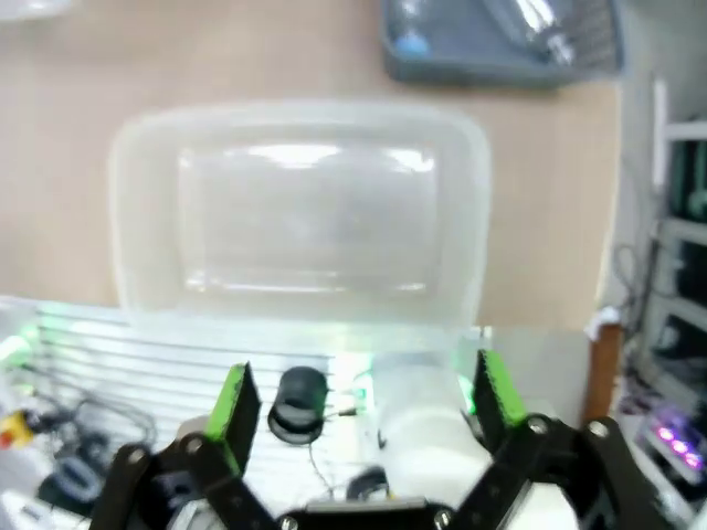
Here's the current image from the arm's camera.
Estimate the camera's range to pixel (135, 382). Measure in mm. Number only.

620

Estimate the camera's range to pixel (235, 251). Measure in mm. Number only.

423

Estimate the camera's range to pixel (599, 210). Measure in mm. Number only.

412

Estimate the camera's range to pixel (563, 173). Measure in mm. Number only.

403

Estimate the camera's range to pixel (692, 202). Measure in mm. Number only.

1121

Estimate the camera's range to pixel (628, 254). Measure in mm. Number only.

1295

